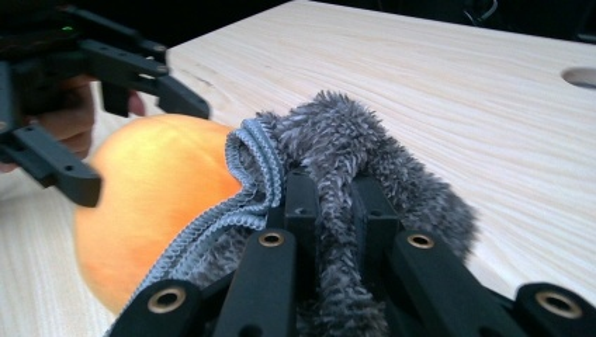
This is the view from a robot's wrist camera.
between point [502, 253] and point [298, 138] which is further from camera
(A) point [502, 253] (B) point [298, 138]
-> (A) point [502, 253]
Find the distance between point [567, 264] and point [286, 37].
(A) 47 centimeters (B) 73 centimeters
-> (A) 47 centimeters
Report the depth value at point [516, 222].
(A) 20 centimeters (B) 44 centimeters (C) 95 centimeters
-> (A) 20 centimeters
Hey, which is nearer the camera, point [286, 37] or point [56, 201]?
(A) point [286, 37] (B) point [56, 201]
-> (B) point [56, 201]
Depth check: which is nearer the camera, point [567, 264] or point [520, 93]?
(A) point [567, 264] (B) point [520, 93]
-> (A) point [567, 264]
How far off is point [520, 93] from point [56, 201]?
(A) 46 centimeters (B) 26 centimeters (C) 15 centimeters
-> (A) 46 centimeters
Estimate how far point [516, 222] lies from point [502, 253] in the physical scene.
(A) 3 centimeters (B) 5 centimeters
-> (A) 3 centimeters
